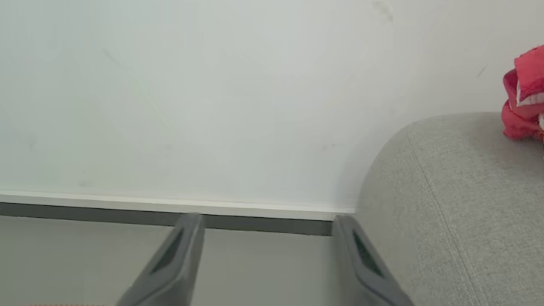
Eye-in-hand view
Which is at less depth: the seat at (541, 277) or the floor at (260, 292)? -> The seat is the nearer one.
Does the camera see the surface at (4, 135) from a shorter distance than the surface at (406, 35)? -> nope
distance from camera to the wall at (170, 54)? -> Roughly 60.0 cm from the viewpoint.
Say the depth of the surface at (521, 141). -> Estimated at 36.0 cm.
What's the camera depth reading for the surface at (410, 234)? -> It's 33.0 cm away.
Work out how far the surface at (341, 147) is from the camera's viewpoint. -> Approximately 65.0 cm.
